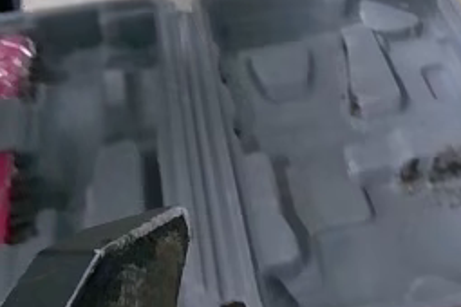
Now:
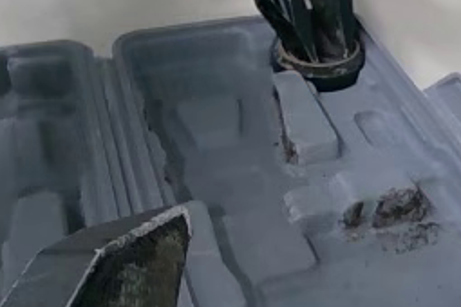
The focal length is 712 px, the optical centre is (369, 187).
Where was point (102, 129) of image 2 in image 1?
[180, 81]
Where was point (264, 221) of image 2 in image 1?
[325, 173]
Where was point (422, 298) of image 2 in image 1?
out of view
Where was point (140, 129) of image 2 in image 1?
[214, 81]
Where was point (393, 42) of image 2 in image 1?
out of view
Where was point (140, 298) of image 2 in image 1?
on the gripper
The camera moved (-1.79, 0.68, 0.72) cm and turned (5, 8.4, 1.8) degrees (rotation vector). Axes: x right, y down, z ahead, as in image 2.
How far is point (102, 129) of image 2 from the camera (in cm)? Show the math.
In image 1: (180, 81)
Lens distortion: small
Without the rotation = (180, 81) rotated by (-5, -8.4, -1.8) degrees = (63, 148)
Shift in x = 63 - 102 = -39 px
Pixels from centre = 63 - 369 = -306 px
Depth = (focal length * move right - pixels from centre * move ahead) / shift = (712 * (-1.79) - (-306) * 0.72) / (-39) = (-1274.48 - (-220.32)) / (-39) = -1054.16 / (-39) = 27.0 cm
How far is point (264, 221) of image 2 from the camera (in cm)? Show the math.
In image 1: (325, 173)
Lens distortion: small
Without the rotation = (325, 173) rotated by (-5, -8.4, -1.8) degrees = (219, 239)
Shift in x = 219 - 264 = -45 px
Pixels from centre = 219 - 369 = -150 px
Depth = (focal length * move right - pixels from centre * move ahead) / shift = (712 * (-1.79) - (-150) * 0.72) / (-45) = (-1274.48 - (-108)) / (-45) = -1166.48 / (-45) = 25.9 cm
